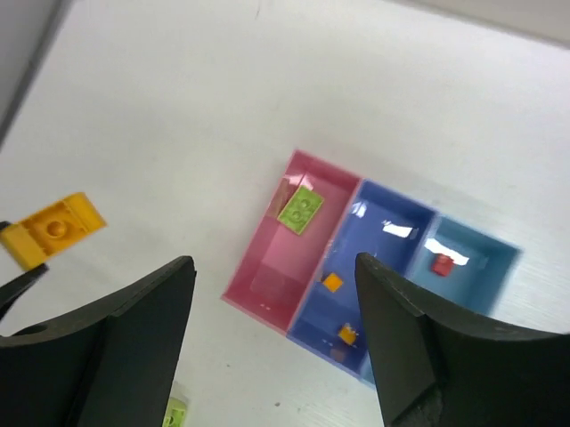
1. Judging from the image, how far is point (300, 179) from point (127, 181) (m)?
Around 0.235 m.
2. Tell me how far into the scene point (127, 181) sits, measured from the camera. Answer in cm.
That's 46.6 cm.
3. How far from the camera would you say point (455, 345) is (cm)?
Somewhere near 6.1 cm.
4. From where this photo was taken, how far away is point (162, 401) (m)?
Its depth is about 0.111 m.
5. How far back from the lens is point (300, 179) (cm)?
It's roughly 40.9 cm from the lens.
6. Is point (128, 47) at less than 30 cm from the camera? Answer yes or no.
no
